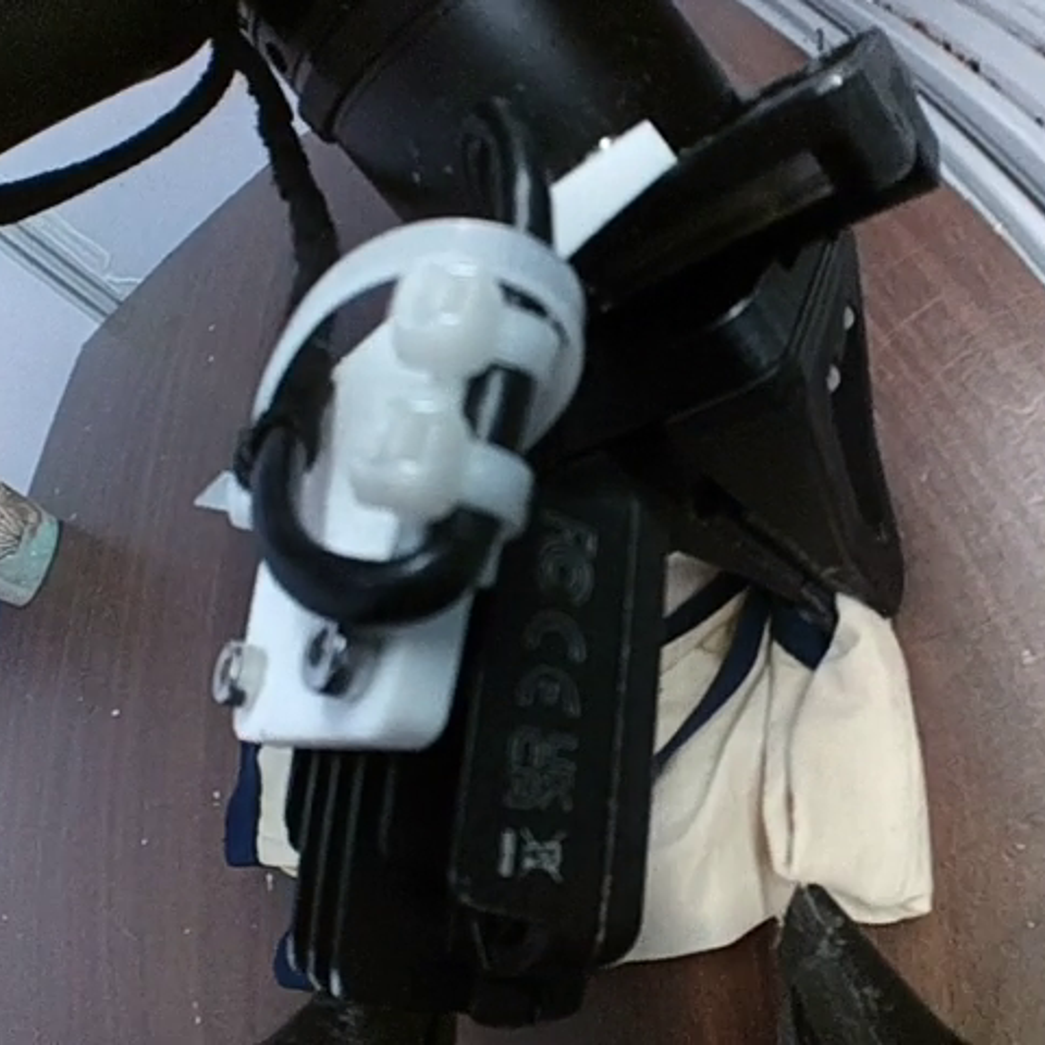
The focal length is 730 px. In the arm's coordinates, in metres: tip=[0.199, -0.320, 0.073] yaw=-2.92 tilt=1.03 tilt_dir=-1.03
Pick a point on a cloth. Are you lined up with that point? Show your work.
Cloth: pixel (787, 763)
Going straight down, the gripper lands at: (618, 924)
Error right in the image ~ 0.012 m
Error up in the image ~ 0.032 m
Image right, in the arm's axes = (cos(yaw), sin(yaw)) = (cos(-2.92), sin(-2.92)) = (-0.976, -0.220)
Image up, in the arm's axes = (-sin(yaw), cos(yaw)) = (0.220, -0.976)
Move = error right * image right + error up * image up = 0.012 * (-0.976, -0.220) + 0.032 * (0.220, -0.976) = (-0.005, -0.034) m
Goal = tip + move = (0.199, -0.320) + (-0.005, -0.034) = (0.194, -0.354) m
Length of the move = sqrt((-0.005)**2 + (-0.034)**2) = 0.034 m
Lined up (within 0.02 m)? 0.034 >= 0.02, so no
